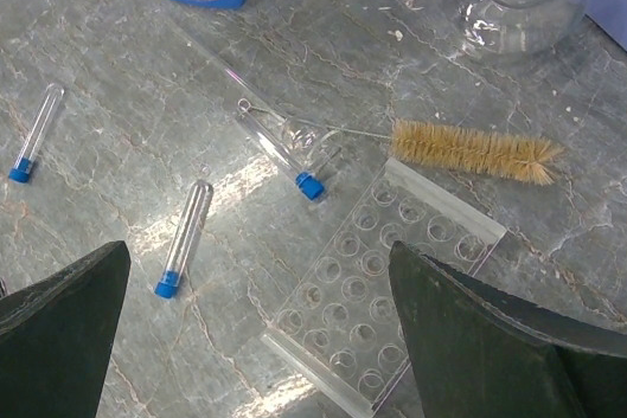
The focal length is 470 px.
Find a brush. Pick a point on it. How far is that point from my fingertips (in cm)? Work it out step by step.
Where the fingertips would meet: pixel (257, 259), depth ≈ 14.9 cm
Brush: pixel (509, 156), depth ≈ 26.7 cm
Forward = object depth - fingertip depth = 26.7 - 14.9 = 11.8 cm
Right of the fingertips ≈ 14.4 cm
Down from the fingertips ≈ -4.2 cm
Distance = √(forward² + right² + down²) = √(11.8² + 14.4² + (-4.2)²) = 19.1 cm
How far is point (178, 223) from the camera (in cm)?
33.2
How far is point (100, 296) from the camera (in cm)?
12.7
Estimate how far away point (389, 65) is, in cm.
31.8
